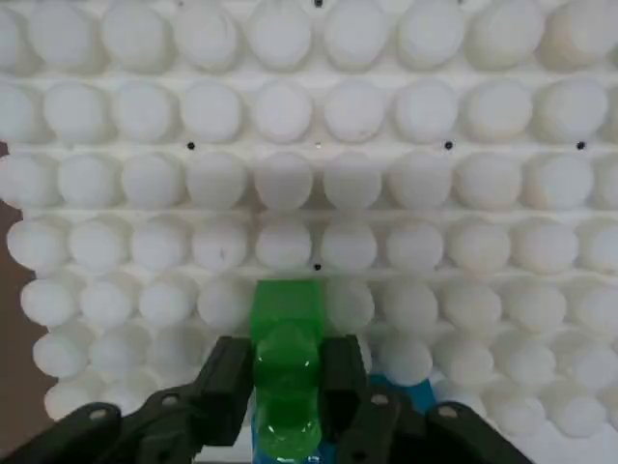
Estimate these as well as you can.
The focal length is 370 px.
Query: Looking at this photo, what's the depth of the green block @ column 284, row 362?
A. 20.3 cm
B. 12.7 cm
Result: B.
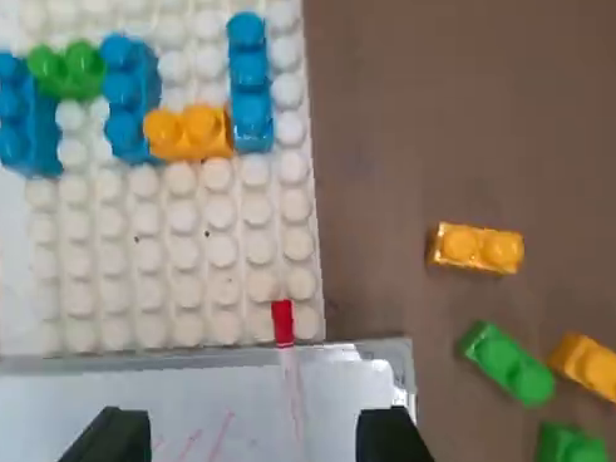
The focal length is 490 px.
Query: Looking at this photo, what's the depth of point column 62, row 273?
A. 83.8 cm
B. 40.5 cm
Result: B.
